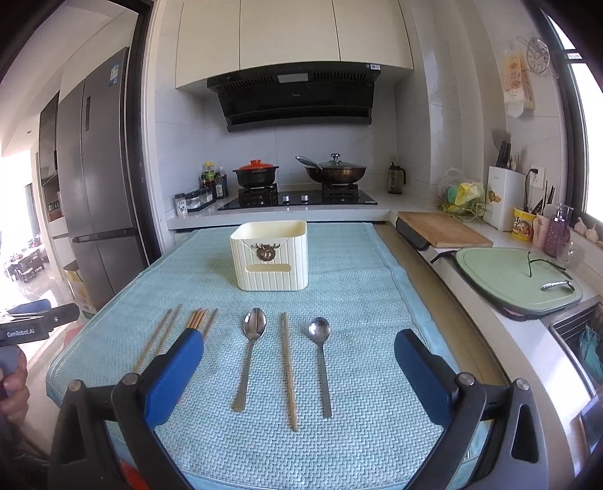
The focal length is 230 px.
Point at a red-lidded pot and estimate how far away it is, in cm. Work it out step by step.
Position in the image: (256, 173)
Edge pixels: (236, 176), (276, 171)
Size in pixels = √((276 − 236)² + (176 − 171)²) = 40 px
Physical size ≈ 20.8 cm
Depth = focal length × physical size ÷ size in pixels = 230 × 20.8 ÷ 40 = 119.6 cm
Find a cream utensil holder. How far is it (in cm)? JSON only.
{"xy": [270, 256], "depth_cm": 46.8}
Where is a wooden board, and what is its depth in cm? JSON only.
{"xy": [441, 228], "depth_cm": 59.4}
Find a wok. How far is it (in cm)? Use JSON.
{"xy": [334, 170], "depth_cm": 100.5}
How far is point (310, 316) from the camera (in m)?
0.420
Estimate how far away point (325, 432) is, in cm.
21.4
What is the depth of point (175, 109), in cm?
92.0
